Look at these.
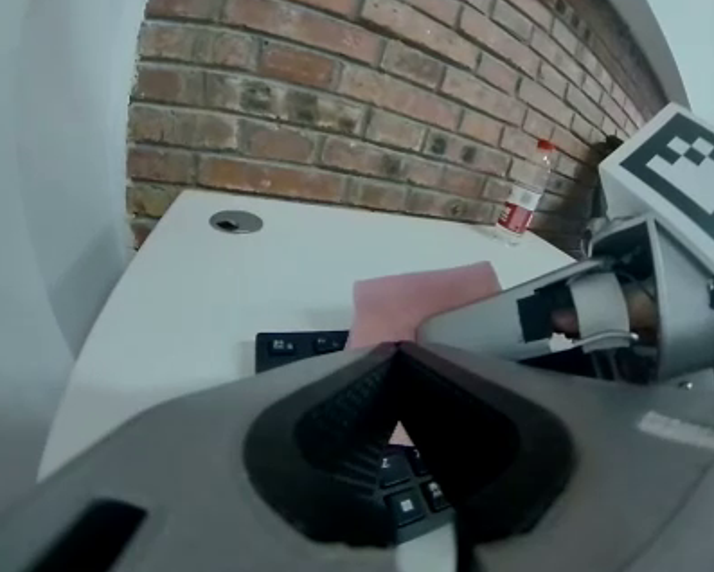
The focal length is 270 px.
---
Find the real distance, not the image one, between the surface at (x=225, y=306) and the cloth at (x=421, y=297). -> Looks like 160mm.
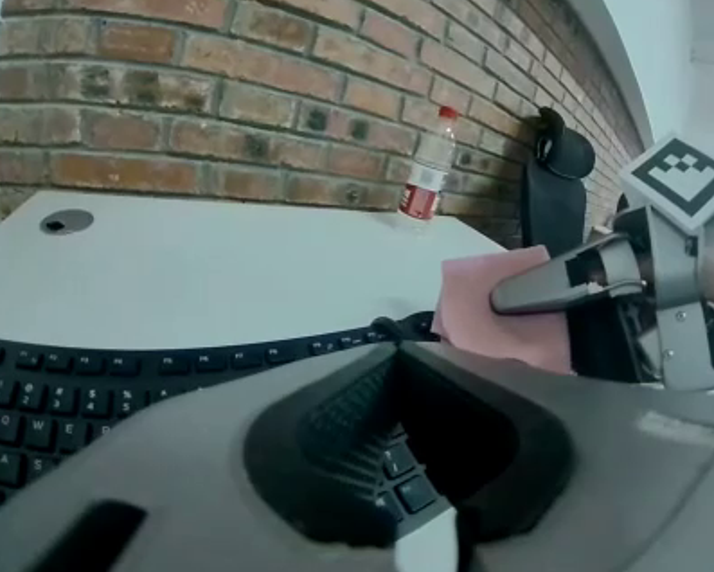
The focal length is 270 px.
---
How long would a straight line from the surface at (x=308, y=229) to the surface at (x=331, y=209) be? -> Somewhere around 103mm.
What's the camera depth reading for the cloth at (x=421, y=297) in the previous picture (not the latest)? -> That's 165mm.
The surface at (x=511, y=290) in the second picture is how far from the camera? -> Around 182mm.
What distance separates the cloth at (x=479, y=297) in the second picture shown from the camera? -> It's about 209mm away.
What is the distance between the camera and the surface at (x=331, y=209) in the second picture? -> Maybe 472mm.
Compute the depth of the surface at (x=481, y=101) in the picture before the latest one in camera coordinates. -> Roughly 400mm from the viewpoint.
